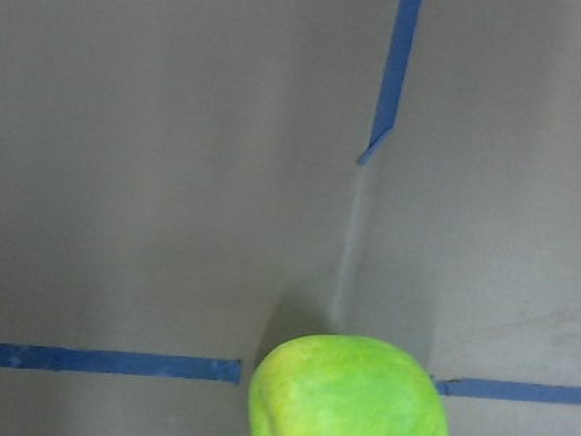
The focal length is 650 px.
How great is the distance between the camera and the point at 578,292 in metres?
0.34

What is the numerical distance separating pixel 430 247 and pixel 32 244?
17.5cm

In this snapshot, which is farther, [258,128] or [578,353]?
[578,353]

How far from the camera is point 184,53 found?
25.4cm

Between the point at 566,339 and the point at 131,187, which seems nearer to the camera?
the point at 131,187

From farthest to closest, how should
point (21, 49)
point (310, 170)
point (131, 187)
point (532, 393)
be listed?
point (532, 393) → point (310, 170) → point (131, 187) → point (21, 49)

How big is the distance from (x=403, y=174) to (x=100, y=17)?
14.4 centimetres

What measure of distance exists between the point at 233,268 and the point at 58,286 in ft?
0.24

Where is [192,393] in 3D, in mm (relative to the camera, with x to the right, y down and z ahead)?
(-43, 77, 281)

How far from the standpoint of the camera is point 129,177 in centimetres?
25.5

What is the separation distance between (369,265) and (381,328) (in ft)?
0.10

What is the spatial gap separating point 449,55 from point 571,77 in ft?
0.21

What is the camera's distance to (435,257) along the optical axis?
0.31 m

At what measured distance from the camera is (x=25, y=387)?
0.26 m

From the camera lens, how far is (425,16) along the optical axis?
284mm

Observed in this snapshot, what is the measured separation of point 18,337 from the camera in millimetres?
253

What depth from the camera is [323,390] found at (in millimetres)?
231

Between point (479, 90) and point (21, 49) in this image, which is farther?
point (479, 90)

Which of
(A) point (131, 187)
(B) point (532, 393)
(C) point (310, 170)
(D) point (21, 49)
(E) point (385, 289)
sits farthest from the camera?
(B) point (532, 393)

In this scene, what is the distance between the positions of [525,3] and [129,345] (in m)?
0.23

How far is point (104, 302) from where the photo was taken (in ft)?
0.86

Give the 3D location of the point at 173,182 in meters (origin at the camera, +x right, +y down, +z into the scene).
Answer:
(-0.047, -0.014, 0.261)

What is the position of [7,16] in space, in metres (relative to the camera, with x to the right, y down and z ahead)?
(-0.102, -0.073, 0.230)
